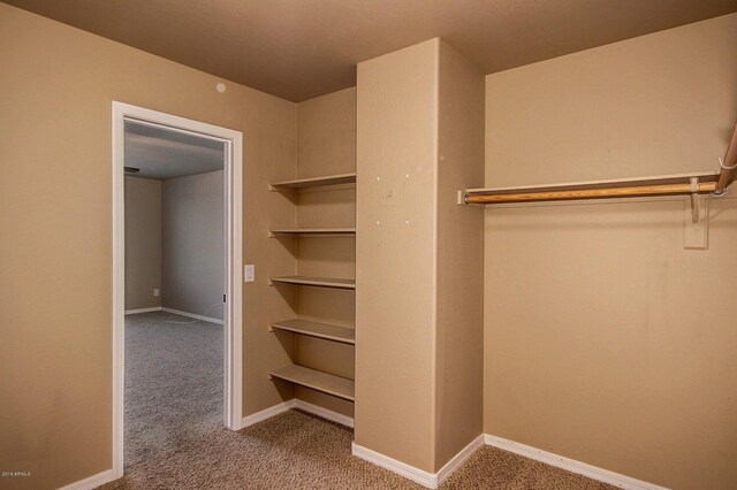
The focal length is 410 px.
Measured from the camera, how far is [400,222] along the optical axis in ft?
8.14

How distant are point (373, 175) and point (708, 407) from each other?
7.18ft

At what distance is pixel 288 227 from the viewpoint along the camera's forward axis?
11.3ft

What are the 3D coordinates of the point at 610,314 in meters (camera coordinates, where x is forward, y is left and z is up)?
(2.39, -1.39, -0.40)

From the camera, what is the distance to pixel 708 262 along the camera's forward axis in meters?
2.13

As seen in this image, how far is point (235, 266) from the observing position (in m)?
3.05

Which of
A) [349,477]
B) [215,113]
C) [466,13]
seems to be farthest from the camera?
[215,113]

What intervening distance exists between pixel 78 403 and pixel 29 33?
76.5 inches

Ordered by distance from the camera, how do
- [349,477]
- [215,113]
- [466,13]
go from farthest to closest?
[215,113] → [349,477] → [466,13]

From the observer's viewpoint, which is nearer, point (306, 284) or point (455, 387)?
point (455, 387)

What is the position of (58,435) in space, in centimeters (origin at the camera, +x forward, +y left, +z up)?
(218, 163, -100)

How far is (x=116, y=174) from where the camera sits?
241 centimetres

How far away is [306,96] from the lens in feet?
10.8

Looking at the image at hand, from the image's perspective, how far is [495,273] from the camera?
280 cm

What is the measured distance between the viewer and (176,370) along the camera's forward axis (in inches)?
174

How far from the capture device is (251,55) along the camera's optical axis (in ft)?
8.40

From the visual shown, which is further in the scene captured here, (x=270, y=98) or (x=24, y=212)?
(x=270, y=98)

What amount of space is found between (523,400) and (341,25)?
251 centimetres

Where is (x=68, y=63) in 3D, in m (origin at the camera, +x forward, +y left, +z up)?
(2.23, 1.62, 0.98)

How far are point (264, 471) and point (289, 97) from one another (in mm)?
2689

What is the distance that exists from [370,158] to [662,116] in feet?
5.35

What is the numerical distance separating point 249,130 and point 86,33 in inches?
43.5
